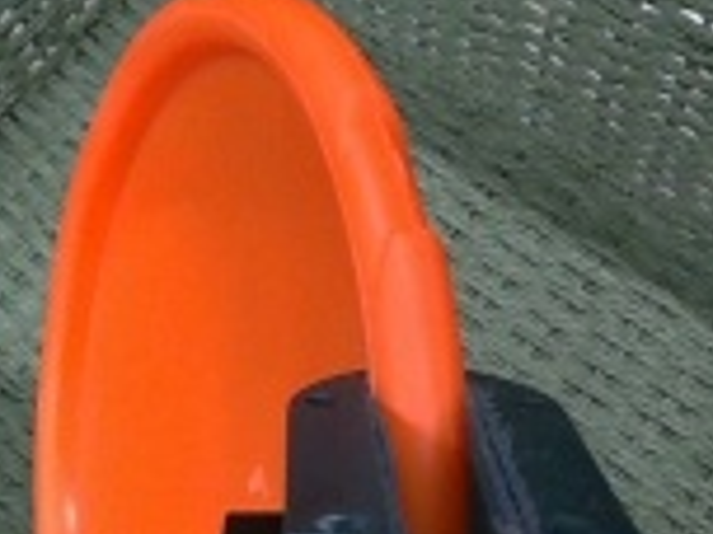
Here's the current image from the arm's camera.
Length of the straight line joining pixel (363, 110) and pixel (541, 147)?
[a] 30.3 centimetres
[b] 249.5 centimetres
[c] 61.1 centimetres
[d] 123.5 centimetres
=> a
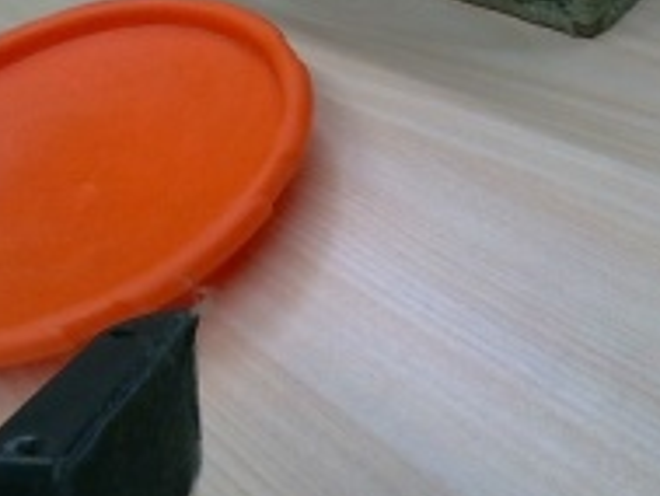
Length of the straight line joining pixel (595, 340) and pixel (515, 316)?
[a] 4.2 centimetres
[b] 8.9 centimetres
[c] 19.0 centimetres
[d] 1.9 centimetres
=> d
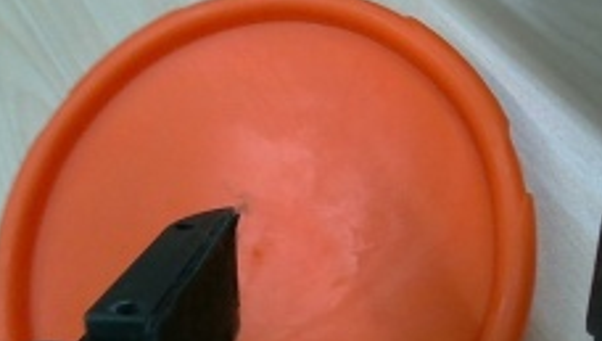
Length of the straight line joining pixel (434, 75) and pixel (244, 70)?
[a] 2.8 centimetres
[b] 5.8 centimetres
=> b
